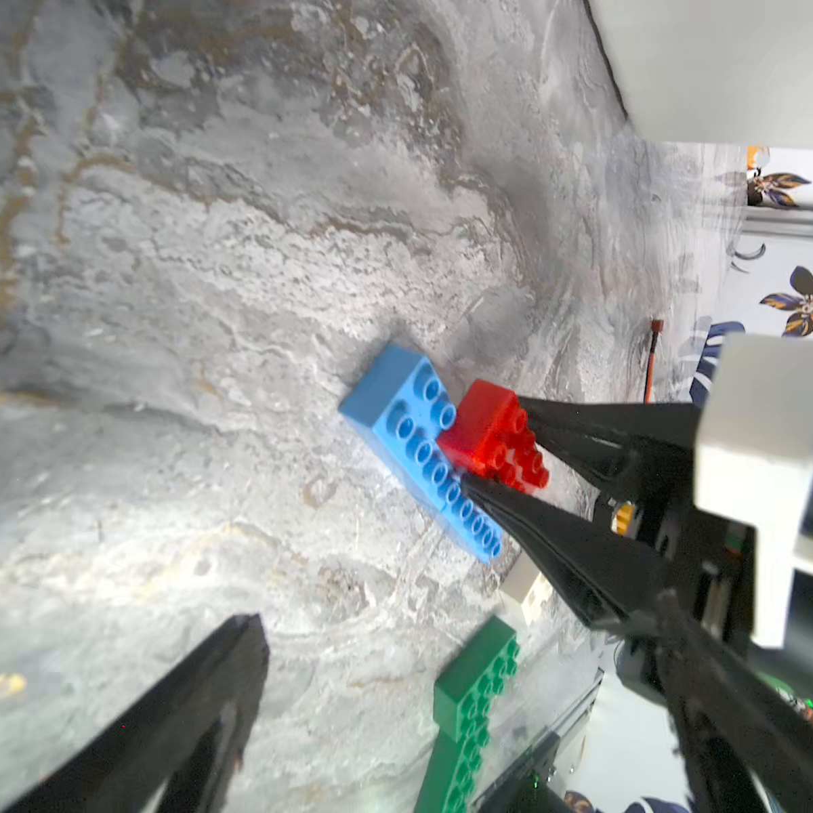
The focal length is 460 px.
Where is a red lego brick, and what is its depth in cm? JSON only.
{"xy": [488, 444], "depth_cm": 18.2}
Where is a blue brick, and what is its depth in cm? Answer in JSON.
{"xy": [398, 408], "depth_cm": 15.6}
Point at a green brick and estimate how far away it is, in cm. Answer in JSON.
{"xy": [469, 684], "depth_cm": 27.0}
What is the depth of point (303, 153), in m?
0.127
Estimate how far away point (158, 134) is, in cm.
10.0
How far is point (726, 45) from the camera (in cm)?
19.4
